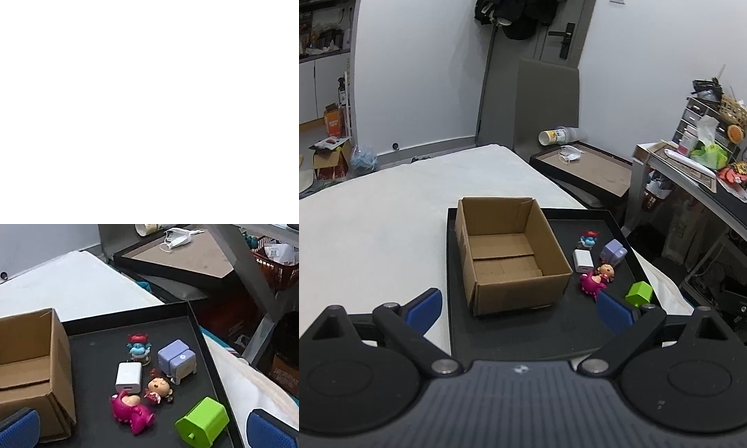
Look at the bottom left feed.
> How far away does the white cube @ (129,376) sit from the point where this was shot?
(A) 49 cm
(B) 24 cm
(A) 49 cm
> How far away does the green block @ (202,423) sit from the point where this was shot?
(A) 38 cm
(B) 24 cm
(C) 91 cm
(D) 59 cm
(A) 38 cm
> How far away does the lilac block @ (177,360) sit from the point where this was shot?
(A) 12 cm
(B) 24 cm
(C) 94 cm
(D) 47 cm
(D) 47 cm
